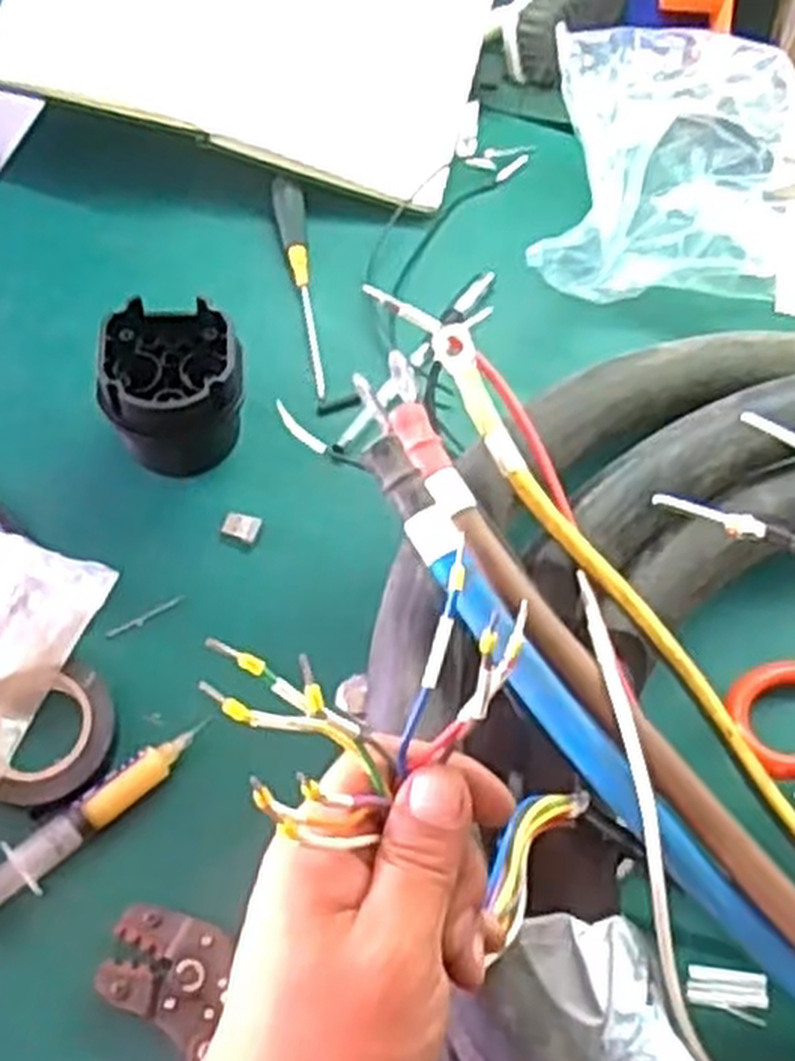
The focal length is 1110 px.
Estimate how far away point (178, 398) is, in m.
0.536
